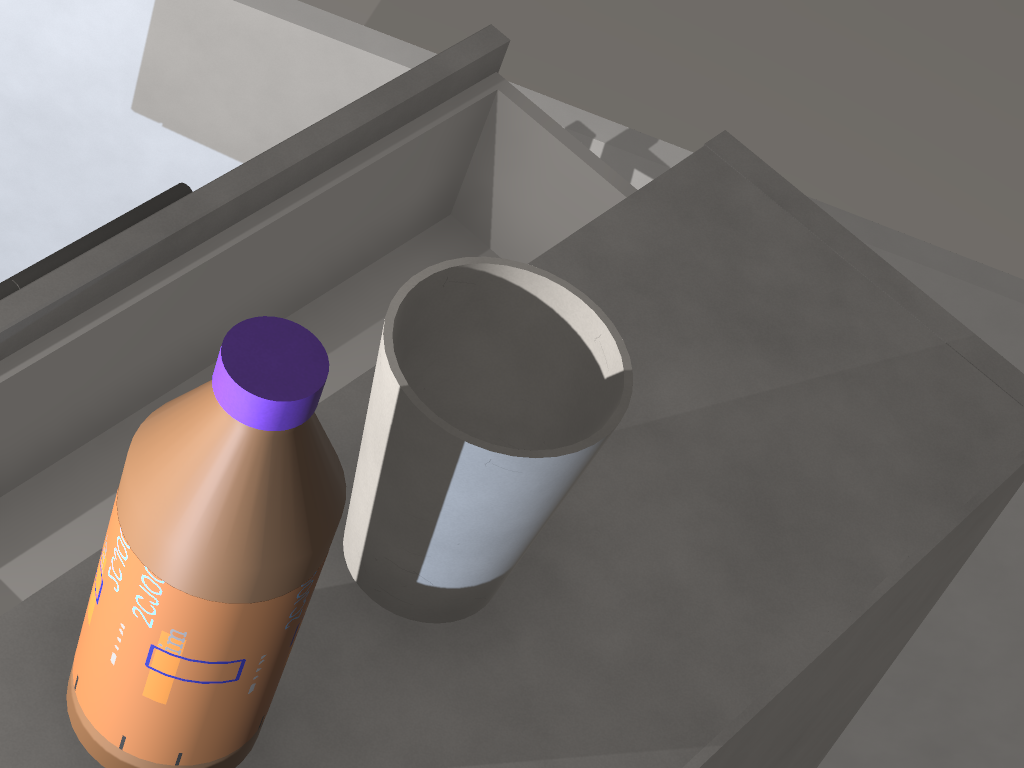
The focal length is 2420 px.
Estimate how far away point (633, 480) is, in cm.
90.4
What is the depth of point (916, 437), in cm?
96.0
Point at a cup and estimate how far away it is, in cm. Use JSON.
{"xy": [496, 388], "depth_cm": 83.3}
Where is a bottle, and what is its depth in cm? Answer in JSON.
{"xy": [210, 559], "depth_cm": 67.5}
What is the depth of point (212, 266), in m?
0.972
